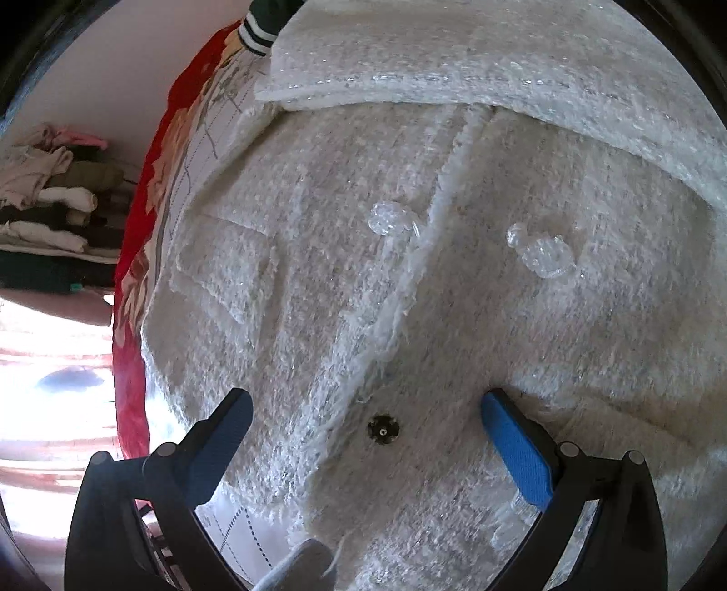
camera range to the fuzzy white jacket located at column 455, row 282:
105 millimetres
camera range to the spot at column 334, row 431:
119 millimetres
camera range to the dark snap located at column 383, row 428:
111 millimetres
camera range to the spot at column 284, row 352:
140 millimetres
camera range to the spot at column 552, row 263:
86 millimetres
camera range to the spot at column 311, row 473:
120 millimetres
